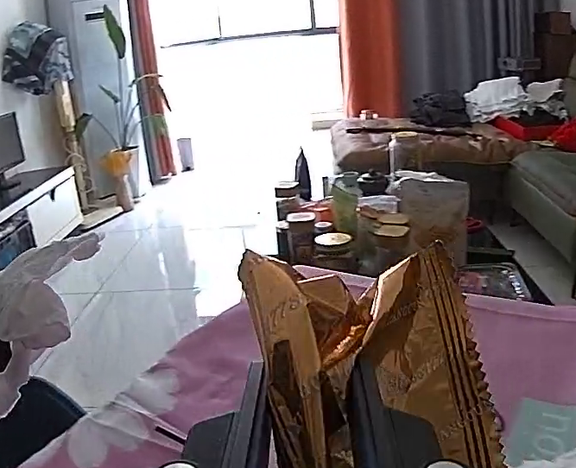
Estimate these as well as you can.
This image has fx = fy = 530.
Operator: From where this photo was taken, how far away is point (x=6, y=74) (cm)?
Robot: Estimated at 278.8 cm.
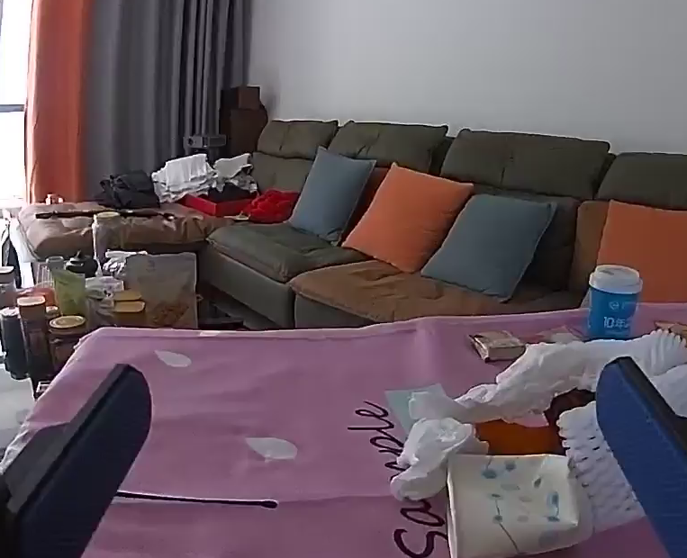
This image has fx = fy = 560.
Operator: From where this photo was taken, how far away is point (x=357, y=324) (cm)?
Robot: Estimated at 162.4 cm.
